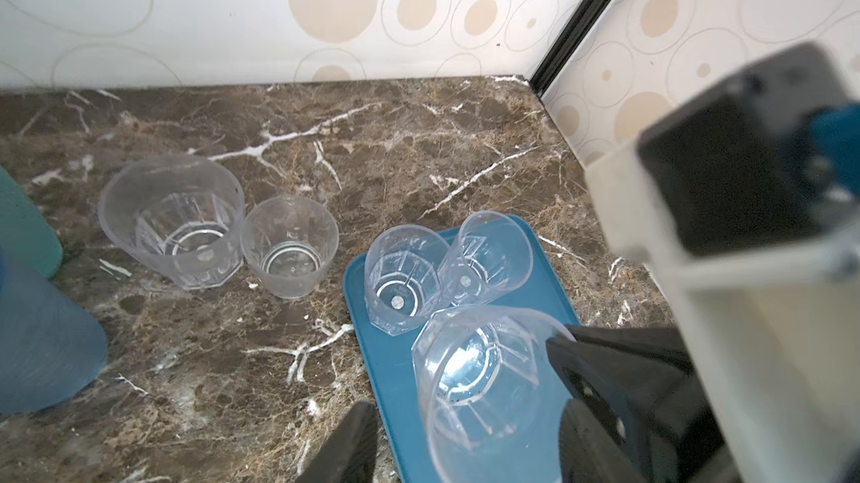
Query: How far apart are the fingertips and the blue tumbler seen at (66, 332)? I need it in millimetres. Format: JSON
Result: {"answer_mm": 273}
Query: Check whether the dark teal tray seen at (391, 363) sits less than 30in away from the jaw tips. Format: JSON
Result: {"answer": true}
